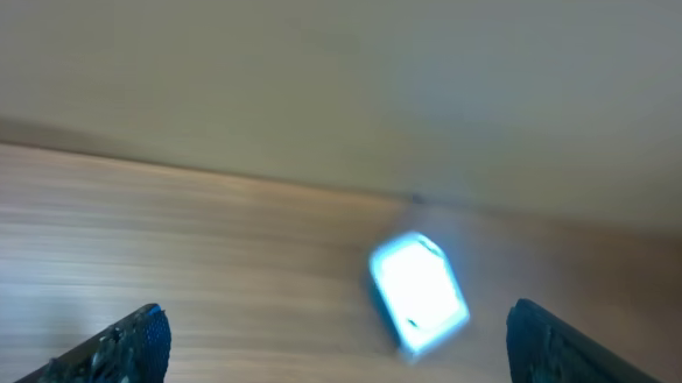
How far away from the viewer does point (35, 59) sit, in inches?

15.0 in

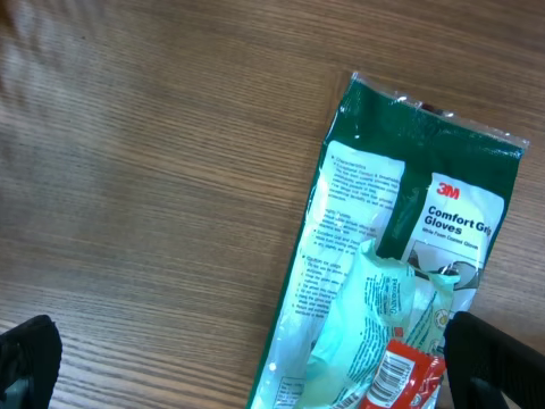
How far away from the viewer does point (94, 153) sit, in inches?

9.3 in

